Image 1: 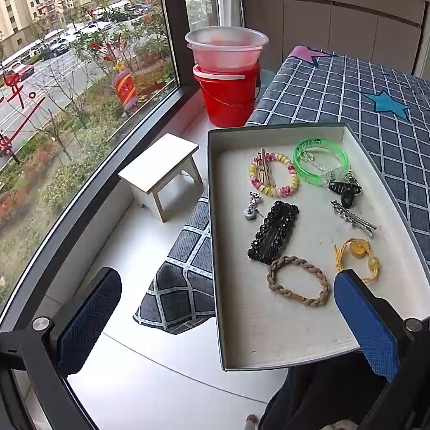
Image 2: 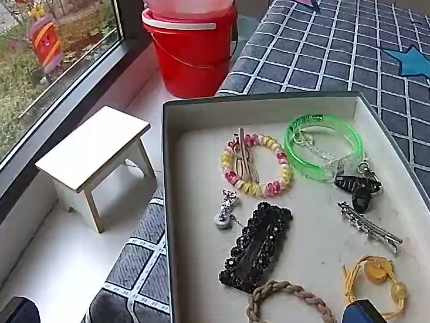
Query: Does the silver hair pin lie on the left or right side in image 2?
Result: right
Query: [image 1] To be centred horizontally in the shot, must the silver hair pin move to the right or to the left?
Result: left
